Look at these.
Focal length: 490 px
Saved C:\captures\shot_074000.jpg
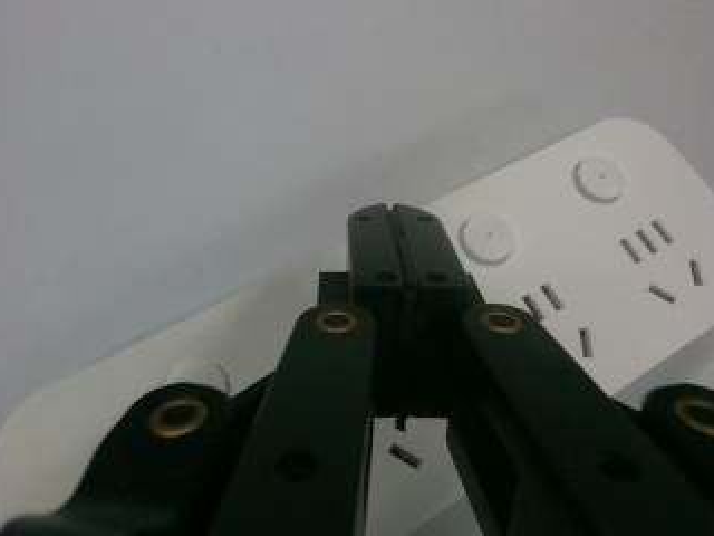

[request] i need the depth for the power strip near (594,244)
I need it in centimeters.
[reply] 13.6 centimeters.
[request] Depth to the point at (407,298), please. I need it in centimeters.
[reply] 8.3 centimeters.
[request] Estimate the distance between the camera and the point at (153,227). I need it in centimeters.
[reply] 16.0 centimeters.
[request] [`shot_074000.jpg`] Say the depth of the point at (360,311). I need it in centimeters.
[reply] 7.8 centimeters.
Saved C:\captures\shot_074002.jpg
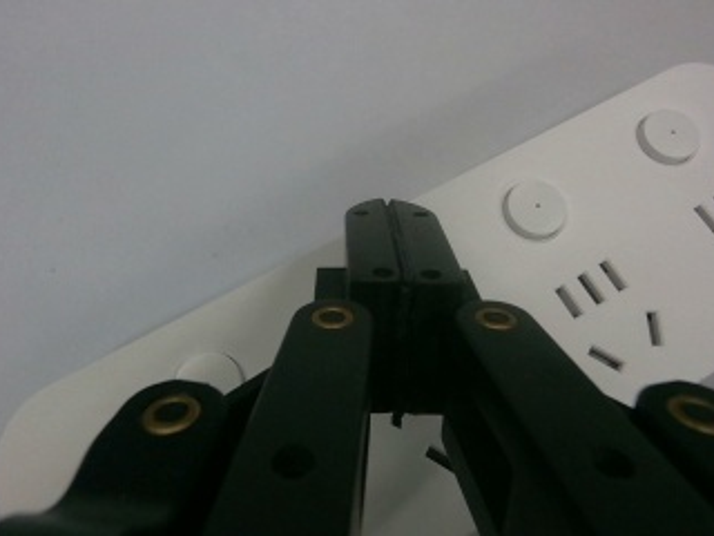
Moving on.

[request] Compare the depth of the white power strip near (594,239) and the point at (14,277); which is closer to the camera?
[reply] The white power strip near (594,239).
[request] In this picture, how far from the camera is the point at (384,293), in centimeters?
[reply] 8.2 centimeters.
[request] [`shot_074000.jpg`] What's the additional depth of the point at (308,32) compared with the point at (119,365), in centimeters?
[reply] 8.5 centimeters.
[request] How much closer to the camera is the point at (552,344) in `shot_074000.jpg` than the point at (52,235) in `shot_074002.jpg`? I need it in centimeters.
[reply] 7.3 centimeters.
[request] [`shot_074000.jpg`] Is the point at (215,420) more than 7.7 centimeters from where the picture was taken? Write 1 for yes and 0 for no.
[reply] 0
